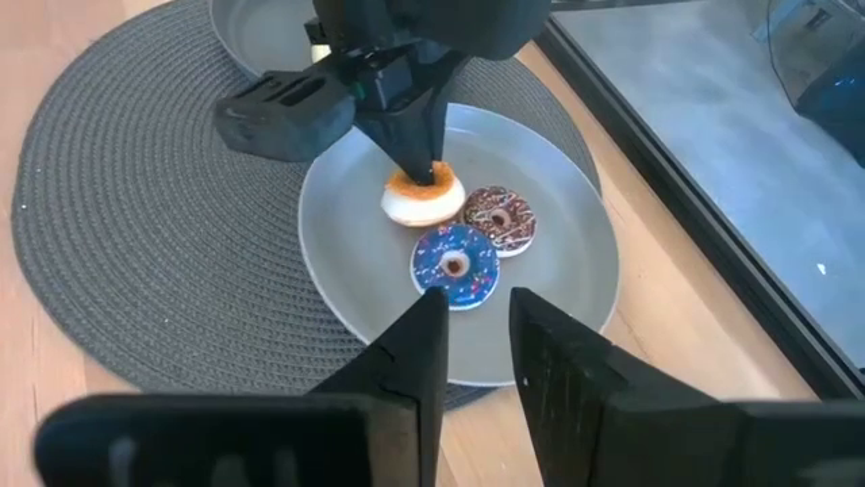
Prompt: Determine whether the light grey plate located at (356, 245) is within 30 centimeters of the end-effector fingertips. Return a boolean.
Response: true

Prompt: What forward advance puts the fingertips level with the small sprinkled donut located at (454, 259) (centimetres)? Tell me briefly.
Response: Close to 12.7 centimeters.

